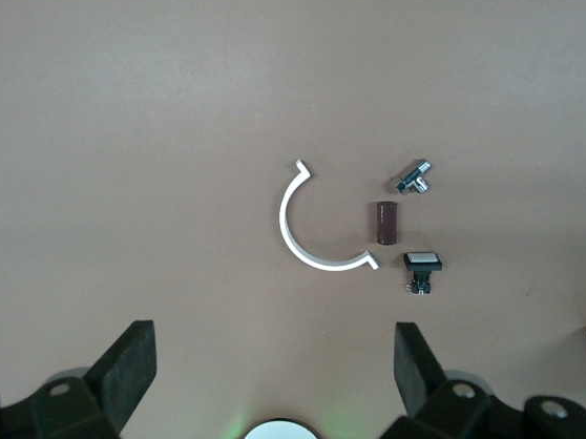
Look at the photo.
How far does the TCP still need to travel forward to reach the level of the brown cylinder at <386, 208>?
I'd say 0.427 metres.
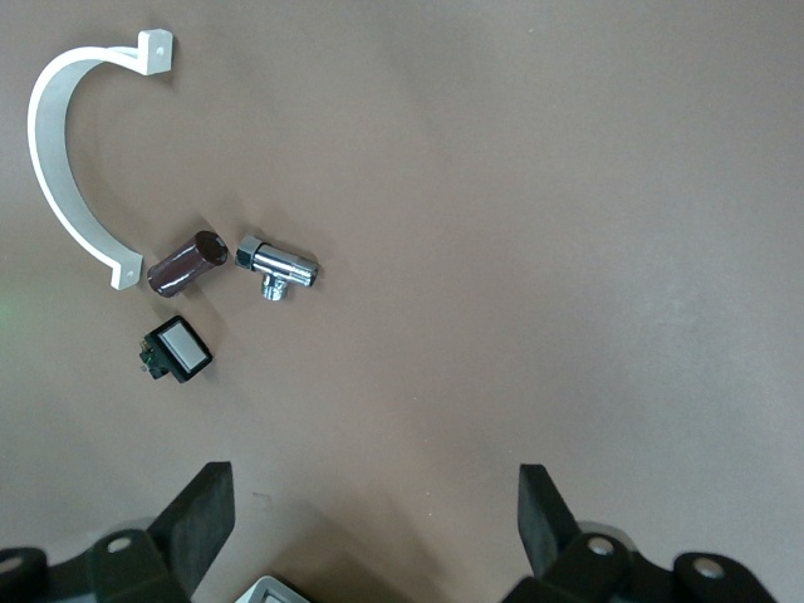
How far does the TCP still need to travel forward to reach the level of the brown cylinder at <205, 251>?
I'd say 0.204 metres.
